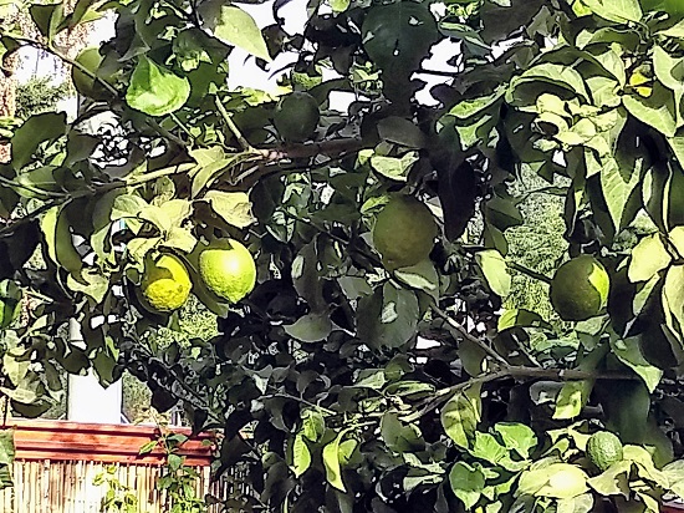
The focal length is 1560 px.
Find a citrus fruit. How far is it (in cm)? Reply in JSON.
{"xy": [404, 232], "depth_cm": 173.8}
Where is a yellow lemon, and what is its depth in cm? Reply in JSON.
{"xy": [580, 289], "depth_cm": 166.5}
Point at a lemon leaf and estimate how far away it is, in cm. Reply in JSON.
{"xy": [156, 89], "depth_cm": 167.7}
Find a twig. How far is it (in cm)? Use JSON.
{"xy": [519, 376], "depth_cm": 190.7}
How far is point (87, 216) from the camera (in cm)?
176.0
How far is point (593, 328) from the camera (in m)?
1.856
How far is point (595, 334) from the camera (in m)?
1.856
